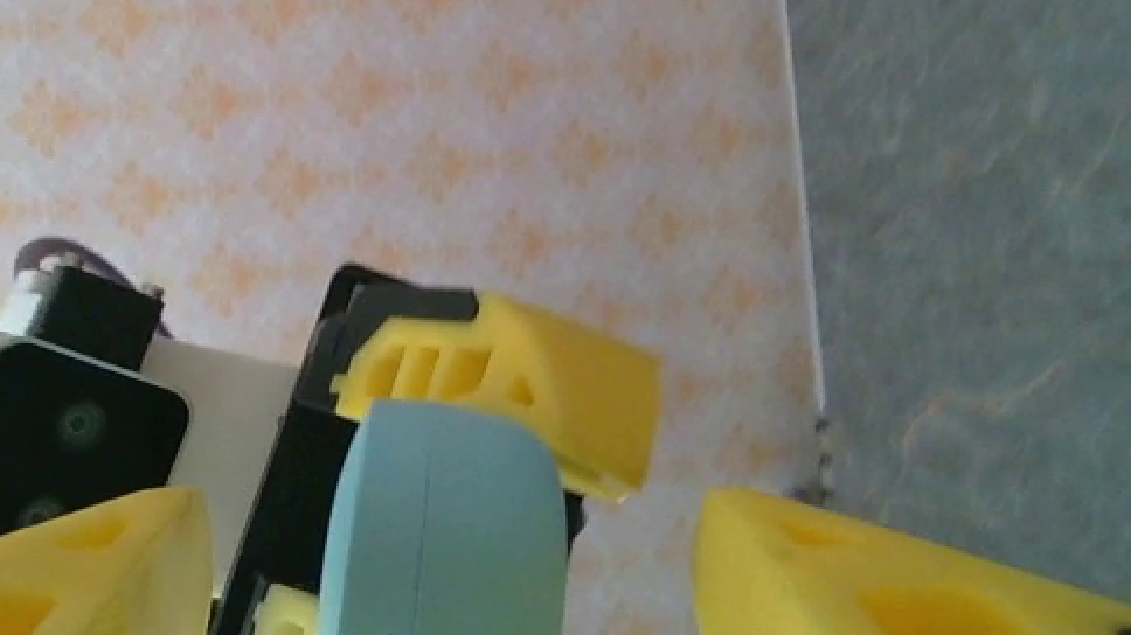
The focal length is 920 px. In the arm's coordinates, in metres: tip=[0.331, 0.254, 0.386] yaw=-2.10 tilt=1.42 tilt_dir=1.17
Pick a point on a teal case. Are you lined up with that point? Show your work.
Teal case: pixel (447, 563)
Spot straight below the gripper: (452, 527)
Gap right in the picture ~ 0.001 m
Gap up in the picture ~ -0.004 m
Picture right, in the arm's axes = (cos(yaw), sin(yaw)) = (cos(-2.10), sin(-2.10)) = (-0.505, -0.863)
Picture up, in the arm's axes = (-sin(yaw), cos(yaw)) = (0.863, -0.505)
Move = gap right * picture right + gap up * picture up = 0.001 * (-0.505, -0.863) + (-0.004) * (0.863, -0.505) = (-0.004, 0.001) m
New position = tip + move = (0.331, 0.254) + (-0.004, 0.001) = (0.327, 0.255) m
Distance to move = sqrt((-0.004)**2 + 0.001**2) = 0.004 m
Lined up (within 0.02 m)? 0.004 < 0.02, so yes
